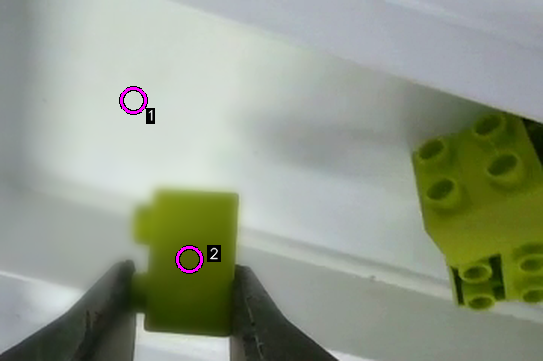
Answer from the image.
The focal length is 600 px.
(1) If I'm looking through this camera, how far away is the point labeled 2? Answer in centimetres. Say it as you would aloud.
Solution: fourteen centimetres
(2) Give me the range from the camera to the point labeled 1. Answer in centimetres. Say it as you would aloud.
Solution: eighteen centimetres
